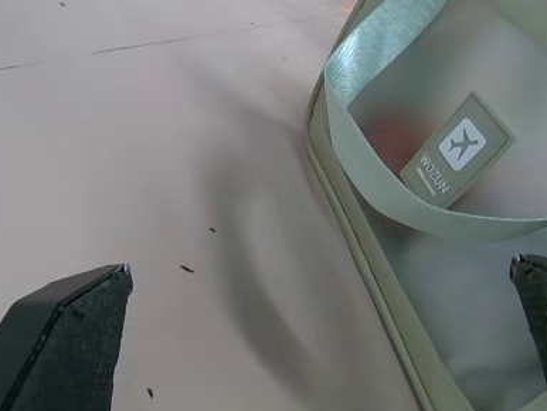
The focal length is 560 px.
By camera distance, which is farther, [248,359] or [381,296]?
[381,296]

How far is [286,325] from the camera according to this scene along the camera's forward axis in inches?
9.45

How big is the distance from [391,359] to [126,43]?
262 mm

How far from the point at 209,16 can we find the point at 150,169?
217mm

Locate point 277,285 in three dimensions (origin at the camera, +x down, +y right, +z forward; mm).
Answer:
(37, 2, 256)

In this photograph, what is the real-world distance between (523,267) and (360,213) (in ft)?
0.647

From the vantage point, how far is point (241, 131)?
34.6 cm

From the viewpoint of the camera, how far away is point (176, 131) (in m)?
0.320

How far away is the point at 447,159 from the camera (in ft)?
0.806

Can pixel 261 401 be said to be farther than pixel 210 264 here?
No

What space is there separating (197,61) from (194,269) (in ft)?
0.638

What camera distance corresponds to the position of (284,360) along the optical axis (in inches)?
8.83

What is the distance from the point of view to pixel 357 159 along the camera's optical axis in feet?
0.759

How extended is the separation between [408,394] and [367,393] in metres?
0.020

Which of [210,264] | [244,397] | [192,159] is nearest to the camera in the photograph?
[244,397]

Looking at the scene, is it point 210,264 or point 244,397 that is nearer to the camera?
point 244,397

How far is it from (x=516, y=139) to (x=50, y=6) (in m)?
0.302

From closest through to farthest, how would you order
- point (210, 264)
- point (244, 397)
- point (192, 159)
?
point (244, 397) < point (210, 264) < point (192, 159)

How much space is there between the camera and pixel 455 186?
24.0cm

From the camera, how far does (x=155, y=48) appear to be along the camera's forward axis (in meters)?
0.384

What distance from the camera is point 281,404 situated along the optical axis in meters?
0.208

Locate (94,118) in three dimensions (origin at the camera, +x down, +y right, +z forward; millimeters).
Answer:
(-46, -94, 300)

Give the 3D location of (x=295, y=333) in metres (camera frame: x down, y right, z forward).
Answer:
(0.055, 0.010, 0.237)
